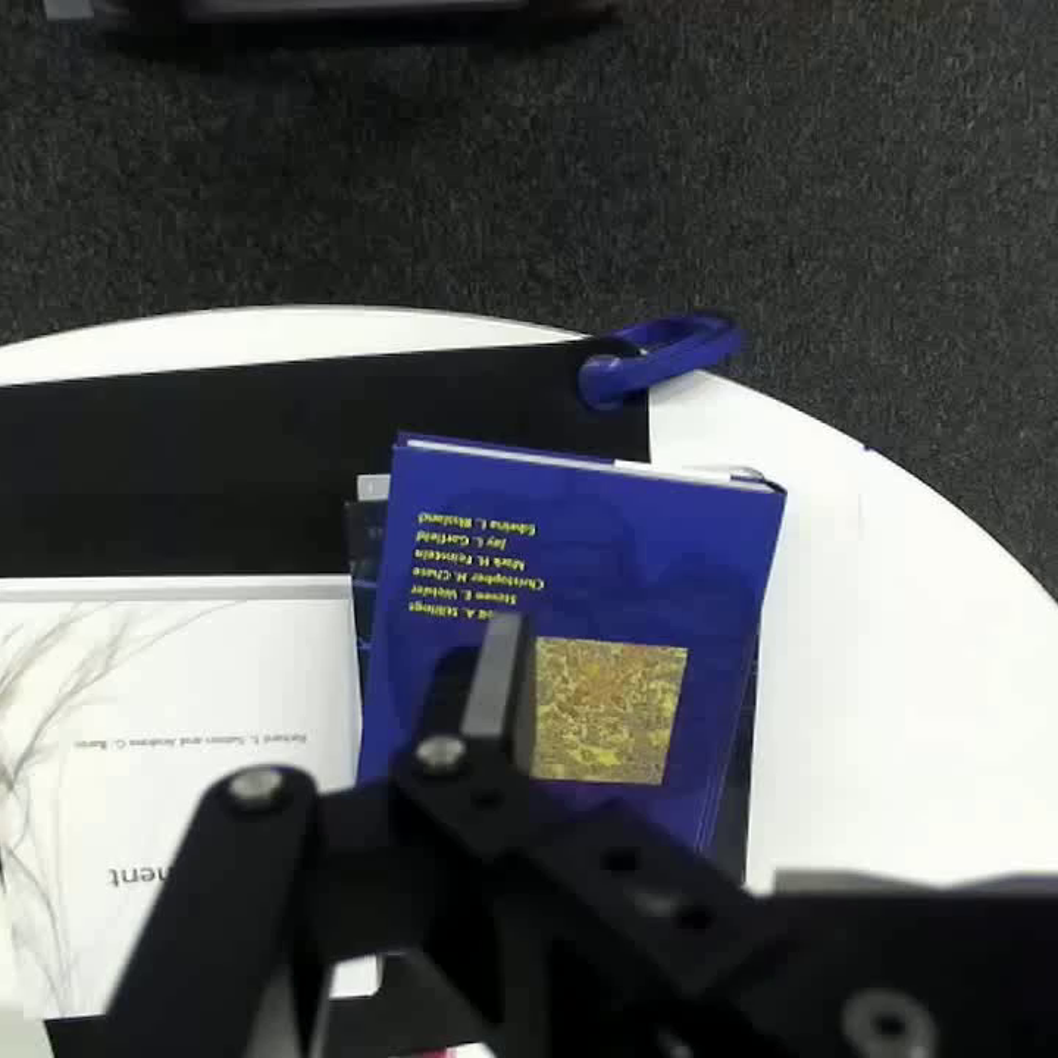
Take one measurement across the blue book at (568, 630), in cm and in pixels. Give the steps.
Real size ≈ 18.3 cm
Edge pixels: (377, 592), (750, 666)
Size in pixels = √((750 - 377)² + (666 - 592)²) = 380 px
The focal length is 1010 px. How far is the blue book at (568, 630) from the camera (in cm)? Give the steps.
Distance from the camera = focal length × real size / size in pixels = 1010 × 18.3 / 380 = 48.6 cm
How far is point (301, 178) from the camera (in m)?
1.134
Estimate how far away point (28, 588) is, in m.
0.501
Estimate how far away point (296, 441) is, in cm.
50.6
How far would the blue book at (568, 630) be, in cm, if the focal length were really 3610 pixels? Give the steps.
Distance from the camera = focal length × real size / size in pixels = 3610 × 18.3 / 380 = 173.8 cm
